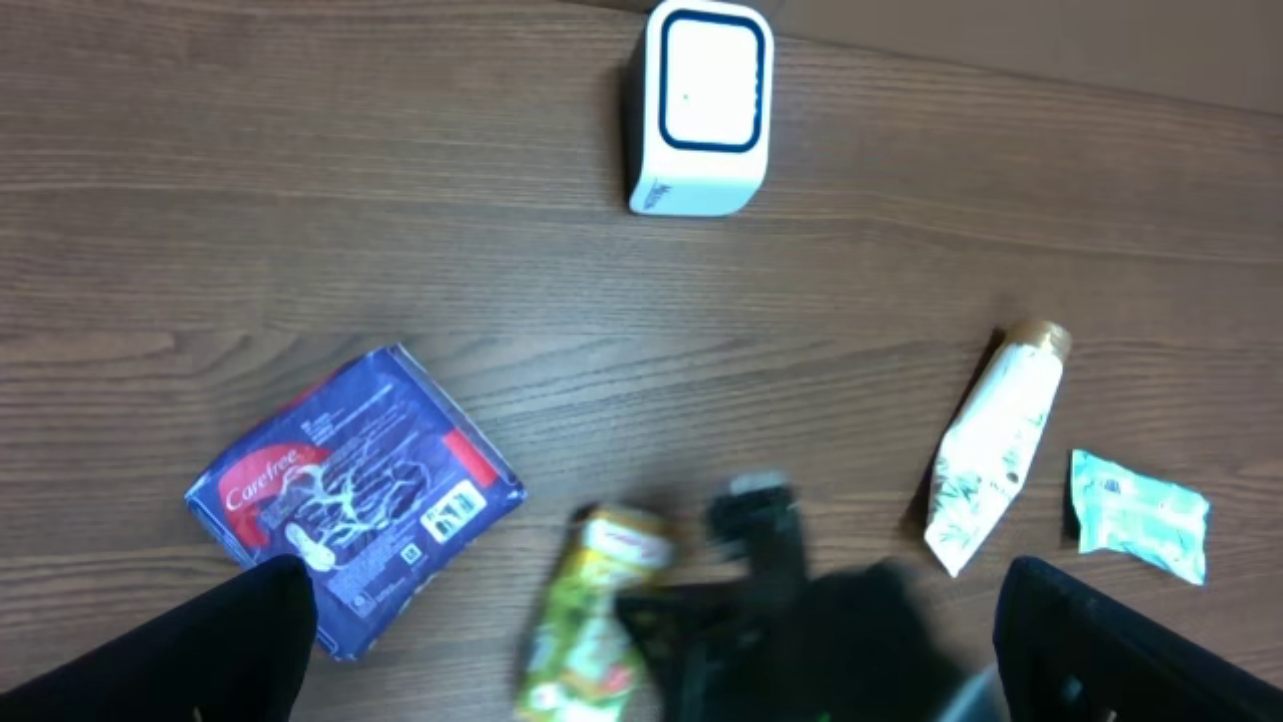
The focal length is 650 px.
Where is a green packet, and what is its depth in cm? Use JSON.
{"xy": [1143, 514], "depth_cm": 54.8}
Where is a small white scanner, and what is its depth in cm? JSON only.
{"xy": [696, 93], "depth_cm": 42.0}
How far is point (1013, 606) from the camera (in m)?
0.090
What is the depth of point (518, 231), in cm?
45.1
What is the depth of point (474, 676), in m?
0.403
